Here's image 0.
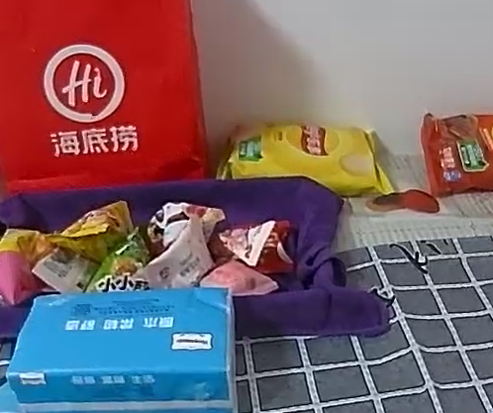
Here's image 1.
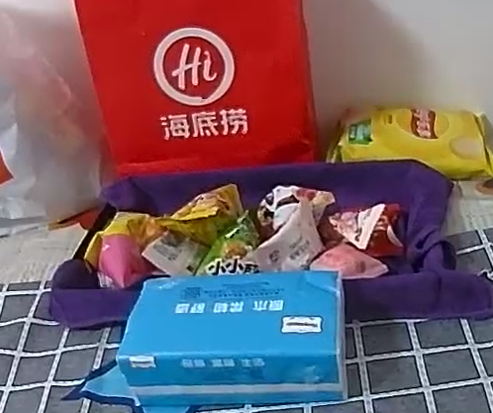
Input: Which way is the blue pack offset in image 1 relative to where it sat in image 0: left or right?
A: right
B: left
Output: A
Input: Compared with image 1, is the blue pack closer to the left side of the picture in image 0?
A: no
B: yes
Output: B
